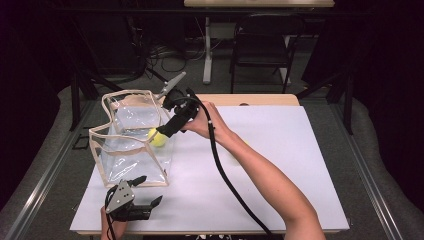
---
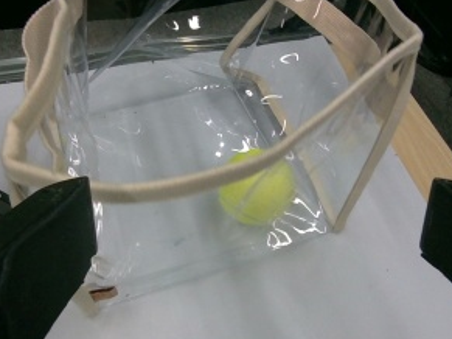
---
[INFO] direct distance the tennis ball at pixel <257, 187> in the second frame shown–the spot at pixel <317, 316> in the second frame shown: 128 millimetres
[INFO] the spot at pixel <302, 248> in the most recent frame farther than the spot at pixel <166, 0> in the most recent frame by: 92 millimetres
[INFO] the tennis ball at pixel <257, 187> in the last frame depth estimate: 318 millimetres
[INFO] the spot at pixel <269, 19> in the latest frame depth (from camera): 334 millimetres
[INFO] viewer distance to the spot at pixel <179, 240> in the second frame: 322 millimetres
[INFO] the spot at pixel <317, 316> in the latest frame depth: 304 millimetres
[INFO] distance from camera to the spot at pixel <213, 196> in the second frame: 347 millimetres
